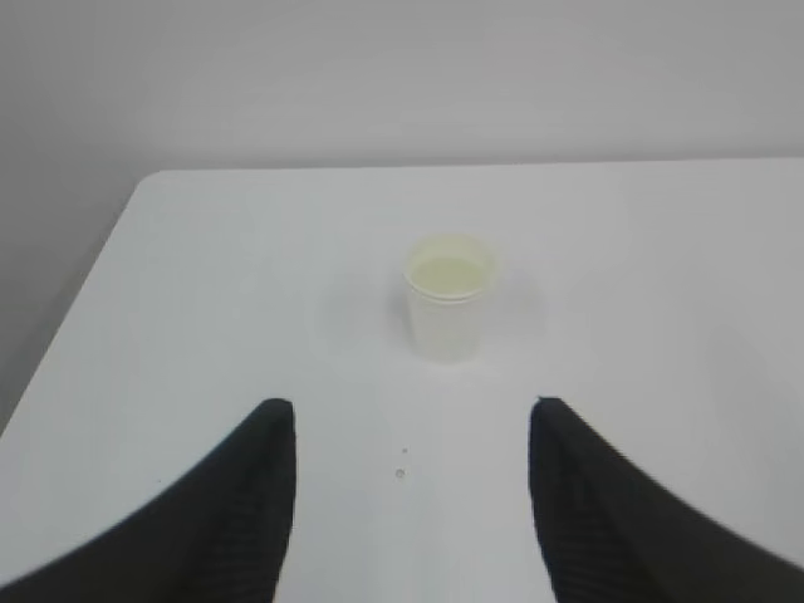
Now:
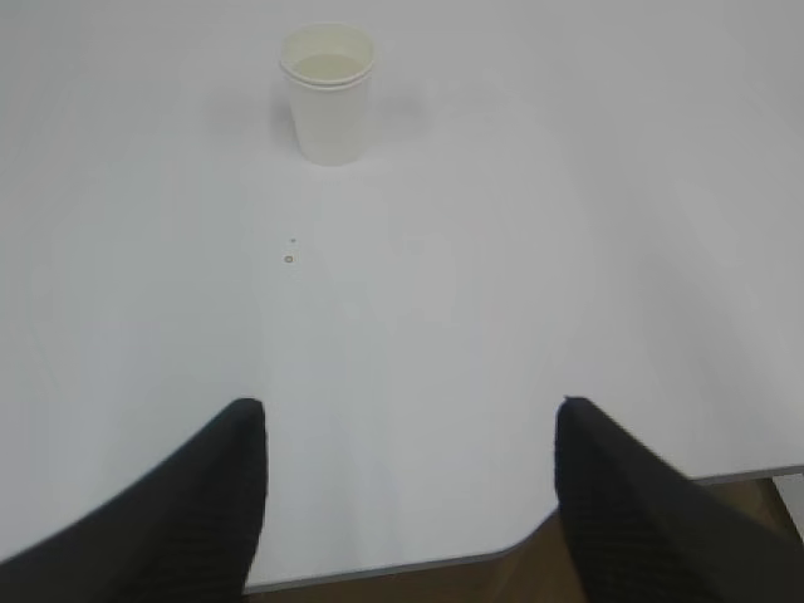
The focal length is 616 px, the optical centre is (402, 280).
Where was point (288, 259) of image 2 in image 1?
[399, 473]
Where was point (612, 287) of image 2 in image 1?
[768, 538]
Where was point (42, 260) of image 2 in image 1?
[158, 463]
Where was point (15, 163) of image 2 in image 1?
[145, 354]
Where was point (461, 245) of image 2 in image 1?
hidden
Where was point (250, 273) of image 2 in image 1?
[359, 490]
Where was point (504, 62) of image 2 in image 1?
[623, 252]
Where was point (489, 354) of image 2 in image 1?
out of view
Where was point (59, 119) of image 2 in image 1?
[189, 308]
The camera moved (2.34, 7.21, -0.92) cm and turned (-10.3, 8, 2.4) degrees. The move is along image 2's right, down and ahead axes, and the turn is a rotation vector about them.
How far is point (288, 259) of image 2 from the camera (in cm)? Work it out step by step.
In image 1: (399, 473)
Lens distortion: small
Corrected for the turn = (399, 473) rotated by (10.3, -8, -2.4) degrees = (320, 360)
Disparity in y = 360 - 259 = 101 px
Pixels from centre = 360 - 280 = 80 px
Depth = (focal length * move down - pixels from centre * move ahead) / disparity = (616 * 7.21 - 80 * (-0.92)) / 101 = (4441.36 - (-73.6)) / 101 = 4514.96 / 101 = 44.7 cm
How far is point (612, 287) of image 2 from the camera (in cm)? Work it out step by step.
In image 1: (768, 538)
Lens distortion: small
Corrected for the turn = (768, 538) rotated by (10.3, -8, -2.4) degrees = (652, 391)
Disparity in y = 391 - 287 = 104 px
Pixels from centre = 391 - 280 = 111 px
Depth = (focal length * move down - pixels from centre * move ahead) / disparity = (616 * 7.21 - 111 * (-0.92)) / 104 = (4441.36 - (-102.12)) / 104 = 4543.48 / 104 = 43.7 cm
